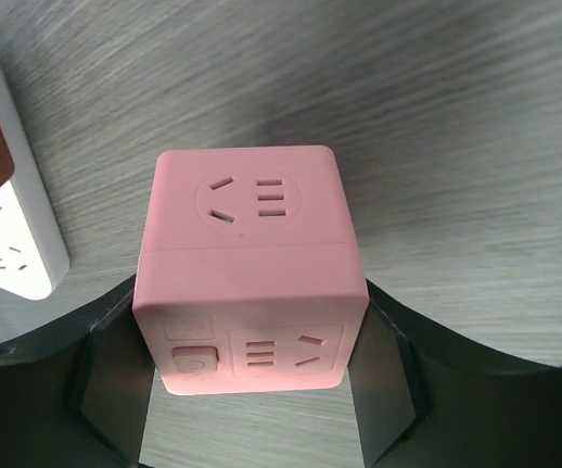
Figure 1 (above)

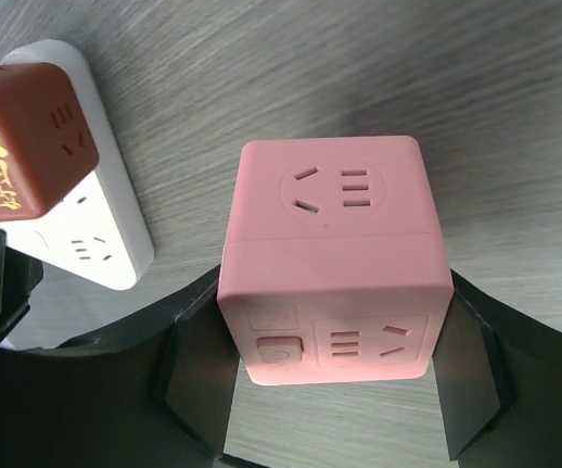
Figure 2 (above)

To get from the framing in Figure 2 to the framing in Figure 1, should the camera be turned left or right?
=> Right.
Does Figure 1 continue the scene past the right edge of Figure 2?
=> Yes.
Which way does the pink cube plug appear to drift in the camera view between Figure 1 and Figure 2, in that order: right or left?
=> Right.
